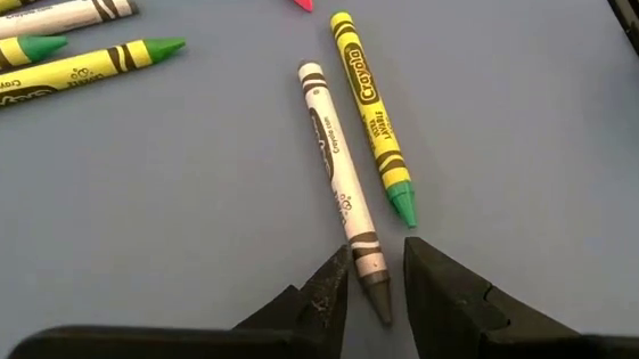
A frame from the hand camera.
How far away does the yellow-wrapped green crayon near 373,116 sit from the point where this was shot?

About 12.2 centimetres from the camera.

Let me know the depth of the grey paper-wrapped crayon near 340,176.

Estimated at 11.1 centimetres.

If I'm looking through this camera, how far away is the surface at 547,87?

The surface at 547,87 sits about 14.6 centimetres away.

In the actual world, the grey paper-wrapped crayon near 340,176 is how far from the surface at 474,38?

My estimate is 9.4 centimetres.

